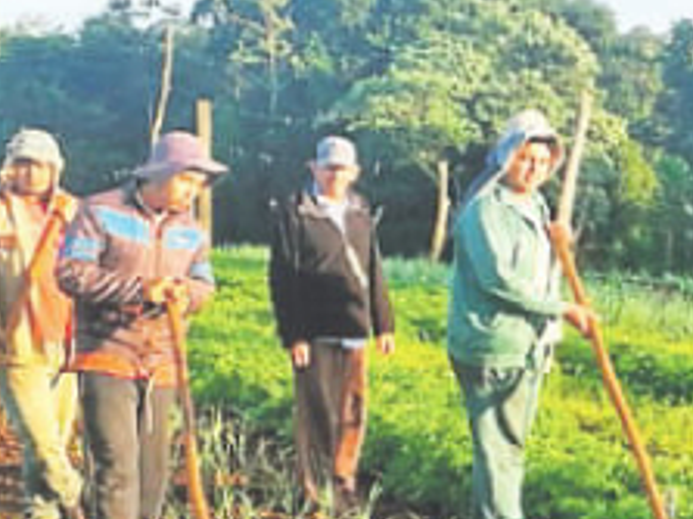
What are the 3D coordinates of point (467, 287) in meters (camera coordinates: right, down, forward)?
(0.51, 0.12, 6.42)

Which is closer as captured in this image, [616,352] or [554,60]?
[616,352]

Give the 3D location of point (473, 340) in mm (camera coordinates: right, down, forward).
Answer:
(535, 339, 6345)

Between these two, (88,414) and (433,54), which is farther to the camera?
(433,54)

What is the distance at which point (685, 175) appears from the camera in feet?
106

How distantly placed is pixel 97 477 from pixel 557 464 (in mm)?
2384

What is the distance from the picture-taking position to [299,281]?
7.48m

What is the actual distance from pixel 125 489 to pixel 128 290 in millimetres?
761

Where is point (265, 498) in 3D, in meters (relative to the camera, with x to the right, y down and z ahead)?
(-0.42, 1.25, 7.96)

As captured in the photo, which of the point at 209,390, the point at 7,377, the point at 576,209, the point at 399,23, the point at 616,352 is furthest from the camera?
the point at 399,23

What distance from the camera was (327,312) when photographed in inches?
295

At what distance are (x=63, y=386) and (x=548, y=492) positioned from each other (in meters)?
2.58

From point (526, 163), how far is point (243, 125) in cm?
3515

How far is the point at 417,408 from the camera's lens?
8785mm

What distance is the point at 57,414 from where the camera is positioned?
25.4 feet

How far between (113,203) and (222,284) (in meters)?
13.9

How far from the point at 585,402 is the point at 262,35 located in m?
34.5

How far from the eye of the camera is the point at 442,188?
92.6 ft

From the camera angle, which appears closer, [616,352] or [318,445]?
[318,445]

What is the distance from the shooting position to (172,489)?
7859mm

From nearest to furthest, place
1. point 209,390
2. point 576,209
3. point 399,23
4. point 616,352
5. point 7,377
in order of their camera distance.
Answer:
1. point 7,377
2. point 209,390
3. point 616,352
4. point 576,209
5. point 399,23

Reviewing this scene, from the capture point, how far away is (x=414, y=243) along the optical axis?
3369 cm

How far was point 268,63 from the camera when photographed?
43146 millimetres
